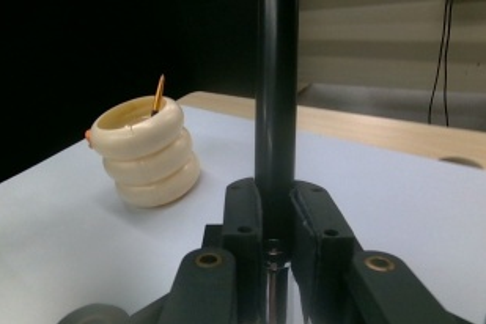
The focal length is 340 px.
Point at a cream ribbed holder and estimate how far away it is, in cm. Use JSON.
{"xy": [142, 145], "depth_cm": 33.4}
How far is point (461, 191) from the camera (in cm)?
30.2
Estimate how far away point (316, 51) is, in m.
1.52
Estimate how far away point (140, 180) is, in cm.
35.6
